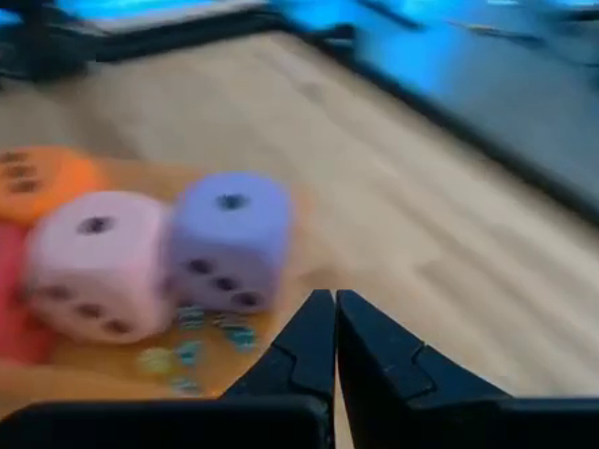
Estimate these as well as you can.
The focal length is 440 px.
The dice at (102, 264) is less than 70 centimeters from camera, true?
Yes

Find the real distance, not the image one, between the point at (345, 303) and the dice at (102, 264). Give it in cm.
21.8 centimeters

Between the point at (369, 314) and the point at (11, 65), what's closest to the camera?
The point at (369, 314)

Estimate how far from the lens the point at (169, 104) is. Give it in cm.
55.6 centimeters

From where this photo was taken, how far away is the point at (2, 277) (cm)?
26.5 centimeters

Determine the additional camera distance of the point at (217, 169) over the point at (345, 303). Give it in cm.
37.1 centimeters

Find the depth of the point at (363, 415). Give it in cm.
7.8 centimeters

